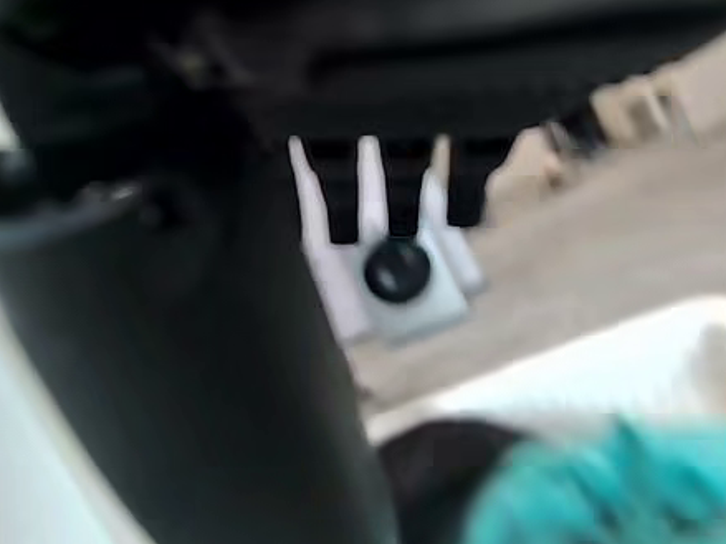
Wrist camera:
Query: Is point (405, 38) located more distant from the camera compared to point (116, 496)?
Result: no
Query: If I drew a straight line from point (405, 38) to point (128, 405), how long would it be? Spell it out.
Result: six centimetres
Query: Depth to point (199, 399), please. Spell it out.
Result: seven centimetres
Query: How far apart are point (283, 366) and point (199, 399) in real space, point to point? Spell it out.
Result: one centimetre
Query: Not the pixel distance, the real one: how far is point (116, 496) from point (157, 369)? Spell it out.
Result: three centimetres
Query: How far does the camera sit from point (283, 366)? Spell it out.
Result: seven centimetres
